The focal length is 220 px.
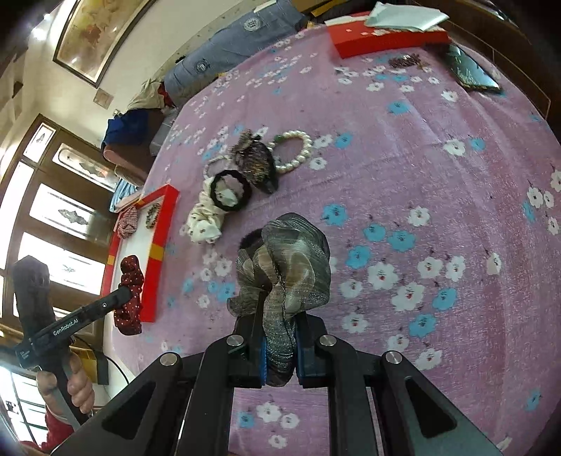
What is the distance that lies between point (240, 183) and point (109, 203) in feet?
12.384

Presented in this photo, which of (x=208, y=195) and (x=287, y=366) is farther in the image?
(x=208, y=195)

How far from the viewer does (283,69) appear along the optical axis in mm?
366

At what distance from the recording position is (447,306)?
12.3cm

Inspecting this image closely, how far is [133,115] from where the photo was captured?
135.0cm

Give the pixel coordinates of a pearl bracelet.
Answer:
(294, 152)

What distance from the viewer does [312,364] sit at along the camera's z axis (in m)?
0.066

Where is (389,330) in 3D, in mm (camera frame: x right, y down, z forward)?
(89, 70, 144)

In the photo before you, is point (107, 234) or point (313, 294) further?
point (107, 234)

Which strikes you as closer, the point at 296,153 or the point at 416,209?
the point at 416,209

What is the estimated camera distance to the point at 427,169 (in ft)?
0.528

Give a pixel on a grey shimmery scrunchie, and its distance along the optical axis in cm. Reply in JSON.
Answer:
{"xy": [288, 259], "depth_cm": 9.6}

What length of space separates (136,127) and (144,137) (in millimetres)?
135

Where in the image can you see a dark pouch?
[471, 71]

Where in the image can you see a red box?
(382, 36)

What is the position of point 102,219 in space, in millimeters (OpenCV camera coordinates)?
(-2887, -381, 2691)

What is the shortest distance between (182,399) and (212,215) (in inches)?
9.33

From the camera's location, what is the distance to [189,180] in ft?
1.267

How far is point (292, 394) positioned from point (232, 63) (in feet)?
6.056

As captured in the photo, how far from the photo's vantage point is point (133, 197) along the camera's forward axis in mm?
2079

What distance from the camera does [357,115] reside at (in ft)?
0.734
